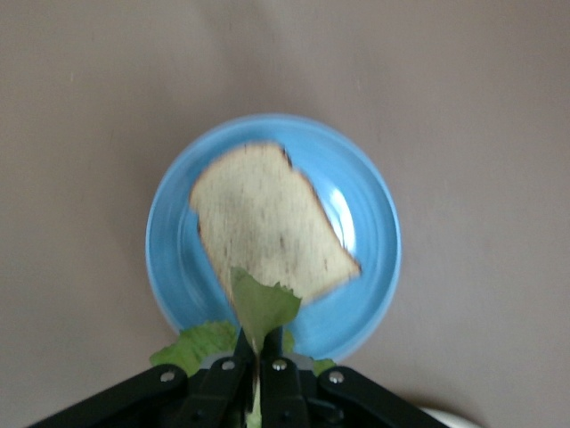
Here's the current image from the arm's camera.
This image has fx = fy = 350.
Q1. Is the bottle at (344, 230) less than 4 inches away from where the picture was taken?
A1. not visible

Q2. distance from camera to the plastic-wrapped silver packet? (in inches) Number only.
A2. plastic-wrapped silver packet not visible

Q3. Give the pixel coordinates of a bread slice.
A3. (266, 226)

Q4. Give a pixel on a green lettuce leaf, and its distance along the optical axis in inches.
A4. (263, 303), 5.7 inches

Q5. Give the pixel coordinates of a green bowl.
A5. not visible

